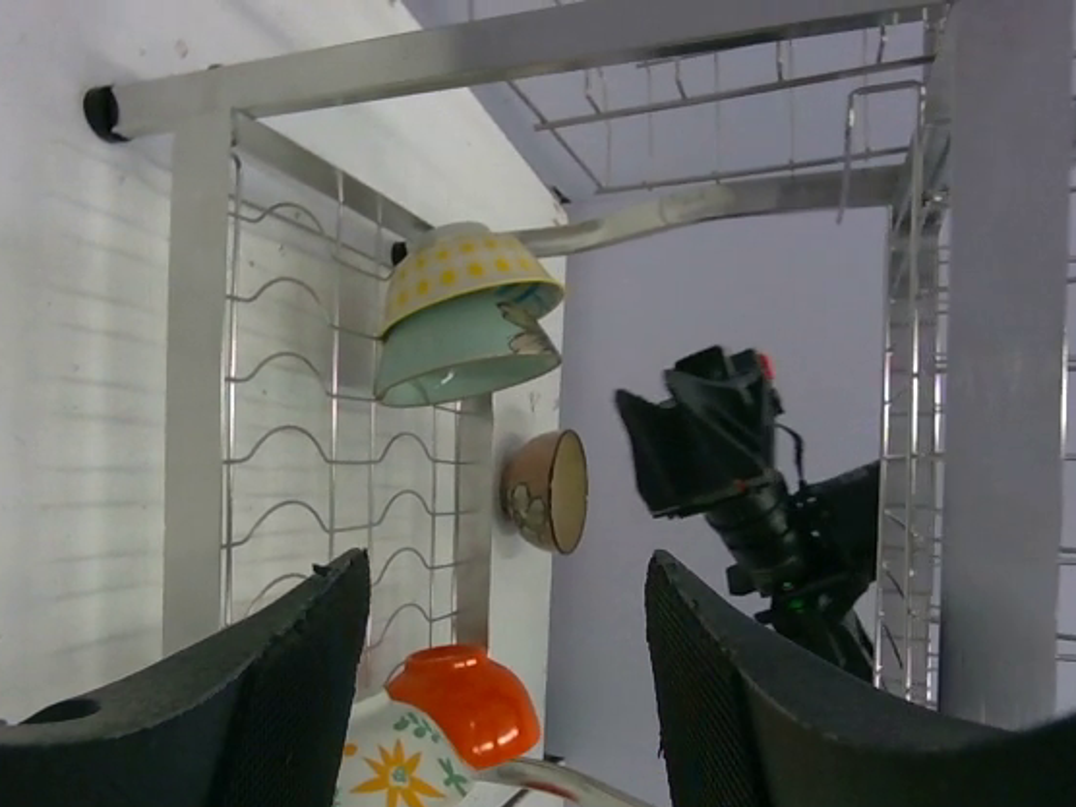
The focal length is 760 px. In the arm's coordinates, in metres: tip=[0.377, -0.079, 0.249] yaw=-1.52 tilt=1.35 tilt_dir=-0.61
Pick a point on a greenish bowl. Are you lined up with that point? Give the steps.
Greenish bowl: at (478, 343)
Where the gripper would land, going straight down: left of the picture
Offset right in the picture ≈ 0.270 m
Offset up in the picture ≈ 0.109 m
Picture right, in the arm's axes = (cos(yaw), sin(yaw)) = (cos(-1.52), sin(-1.52)) = (0.051, -0.999)
Picture up, in the arm's axes = (-sin(yaw), cos(yaw)) = (0.999, 0.051)
Move = offset right × picture right + offset up × picture up = 0.270 × (0.051, -0.999) + 0.109 × (0.999, 0.051) = (0.123, -0.264) m
New position = tip + move = (0.377, -0.079) + (0.123, -0.264) = (0.500, -0.343) m
Distance to move = √(0.123² + (-0.264)²) = 0.291 m
Lined up (within 0.02 m)? 0.291 ≥ 0.02, so no
